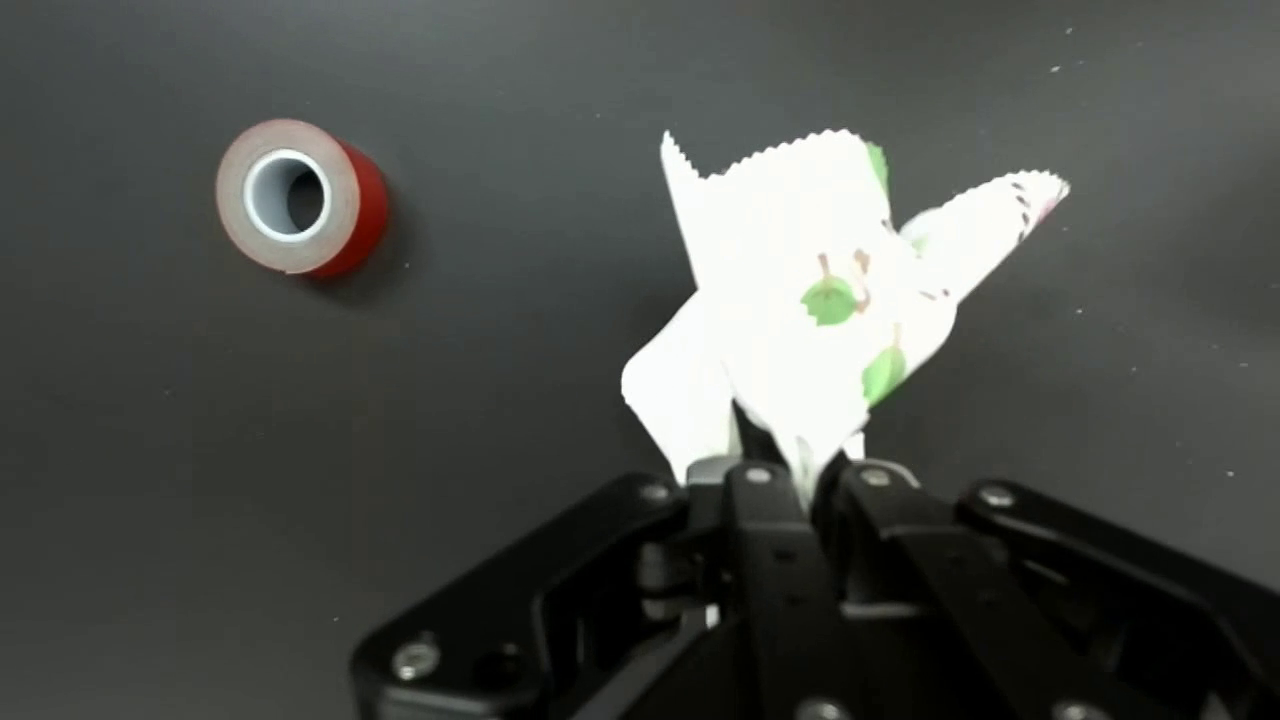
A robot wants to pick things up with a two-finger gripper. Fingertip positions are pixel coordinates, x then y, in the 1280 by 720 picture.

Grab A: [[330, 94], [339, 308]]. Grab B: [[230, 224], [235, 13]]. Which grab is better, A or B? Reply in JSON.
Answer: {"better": "A", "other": "finger_hits_object"}

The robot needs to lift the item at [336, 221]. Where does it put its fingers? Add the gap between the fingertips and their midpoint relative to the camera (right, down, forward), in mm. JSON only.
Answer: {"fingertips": [[304, 300], [330, 103]], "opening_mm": 74, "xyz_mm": [-122, -60, 274]}

